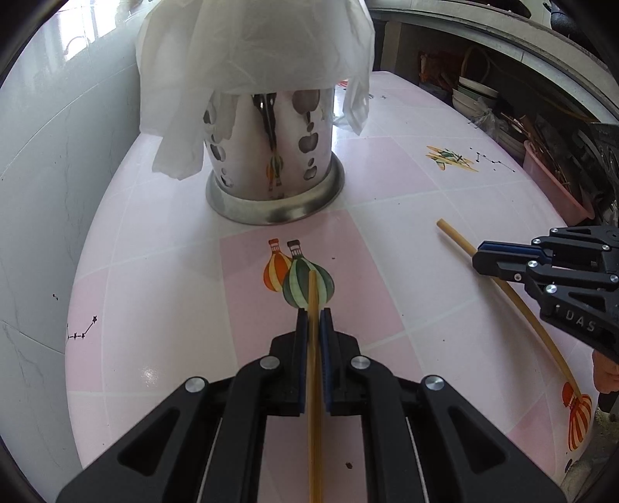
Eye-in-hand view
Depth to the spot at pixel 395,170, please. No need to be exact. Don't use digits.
Twenty-one centimetres
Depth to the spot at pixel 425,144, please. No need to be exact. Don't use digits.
Twenty-four centimetres
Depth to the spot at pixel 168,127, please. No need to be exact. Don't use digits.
Eight centimetres
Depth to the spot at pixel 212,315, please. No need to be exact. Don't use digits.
Thirteen centimetres
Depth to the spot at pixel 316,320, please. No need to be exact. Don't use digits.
Thirteen centimetres
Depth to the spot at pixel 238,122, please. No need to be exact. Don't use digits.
Eleven centimetres
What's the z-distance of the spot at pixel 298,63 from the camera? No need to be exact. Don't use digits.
Seven centimetres
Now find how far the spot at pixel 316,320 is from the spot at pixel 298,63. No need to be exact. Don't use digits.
Thirteen centimetres
